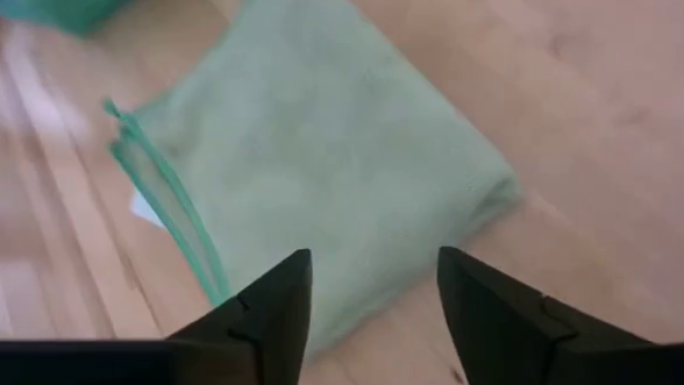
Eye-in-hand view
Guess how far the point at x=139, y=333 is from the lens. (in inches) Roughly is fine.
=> 11
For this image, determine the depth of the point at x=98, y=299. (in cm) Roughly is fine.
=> 31
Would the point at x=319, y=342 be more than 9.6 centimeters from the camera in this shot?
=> Yes
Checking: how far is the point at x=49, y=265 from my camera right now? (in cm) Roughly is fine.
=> 35
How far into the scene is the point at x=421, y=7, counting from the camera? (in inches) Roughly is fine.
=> 8
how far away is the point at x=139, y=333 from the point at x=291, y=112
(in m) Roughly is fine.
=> 0.20
